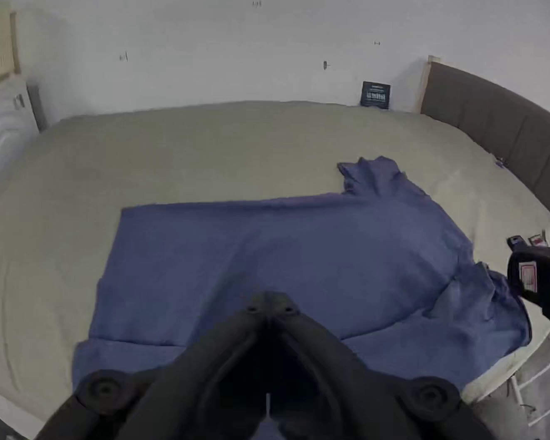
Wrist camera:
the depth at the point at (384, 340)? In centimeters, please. about 24.3 centimeters
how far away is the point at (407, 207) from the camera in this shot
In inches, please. about 17.0 inches
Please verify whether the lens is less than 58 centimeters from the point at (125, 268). yep
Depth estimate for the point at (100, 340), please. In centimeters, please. about 22.0 centimeters
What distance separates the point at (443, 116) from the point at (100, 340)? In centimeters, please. about 139.7 centimeters
